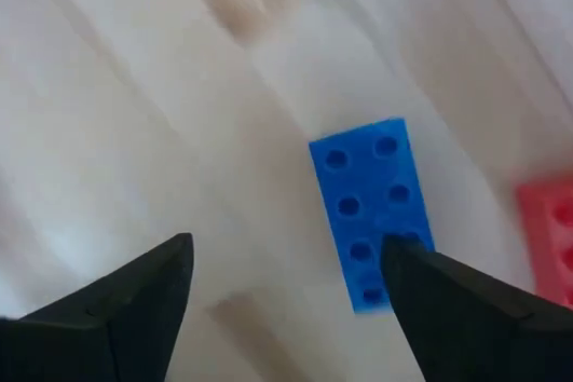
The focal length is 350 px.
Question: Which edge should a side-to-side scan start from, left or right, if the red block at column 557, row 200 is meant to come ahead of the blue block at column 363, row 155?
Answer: right

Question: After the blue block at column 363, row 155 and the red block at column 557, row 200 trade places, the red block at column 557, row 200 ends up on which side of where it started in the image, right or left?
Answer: left

